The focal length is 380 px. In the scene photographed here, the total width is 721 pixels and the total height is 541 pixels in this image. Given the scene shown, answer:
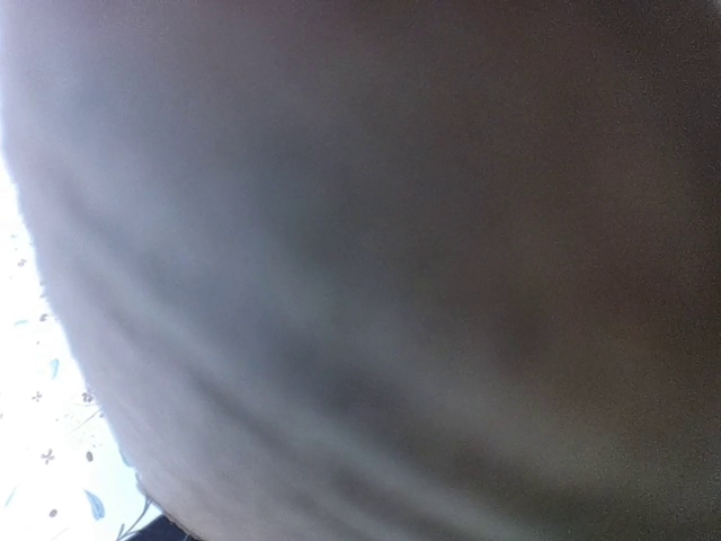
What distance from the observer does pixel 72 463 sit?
18.4 centimetres

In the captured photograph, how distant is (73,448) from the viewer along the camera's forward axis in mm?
193

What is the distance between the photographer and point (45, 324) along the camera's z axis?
0.263 meters

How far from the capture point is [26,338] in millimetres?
248

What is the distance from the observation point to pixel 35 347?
24.4 cm
